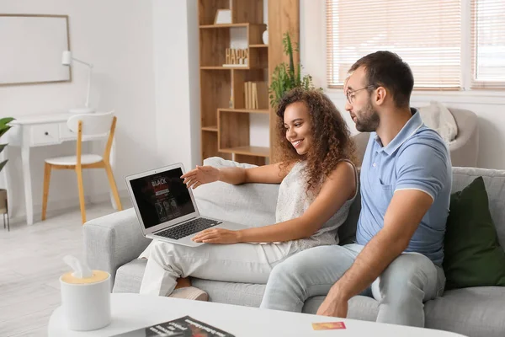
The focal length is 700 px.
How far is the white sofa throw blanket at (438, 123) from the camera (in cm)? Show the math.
Edge pixels: (419, 107), (455, 138)
Actual size ≈ 31.6 cm
Size in the image = √((455 − 419)² + (138 − 107)²) = 48 px
Depth = focal length × actual size ÷ size in the image = 700 × 31.6 ÷ 48 = 460.8 cm
